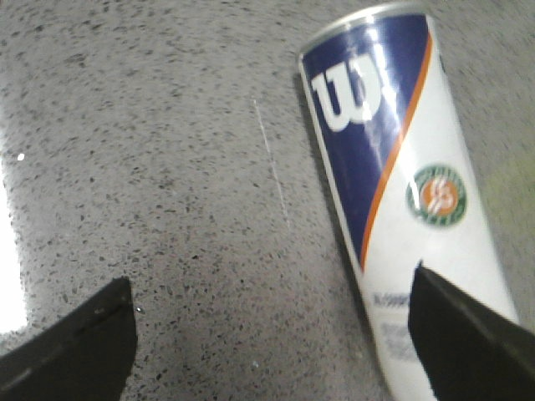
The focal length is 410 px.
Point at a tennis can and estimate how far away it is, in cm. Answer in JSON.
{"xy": [394, 154], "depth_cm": 18.8}
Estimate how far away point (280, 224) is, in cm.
23.8
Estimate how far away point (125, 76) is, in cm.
21.4
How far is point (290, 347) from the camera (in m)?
0.232
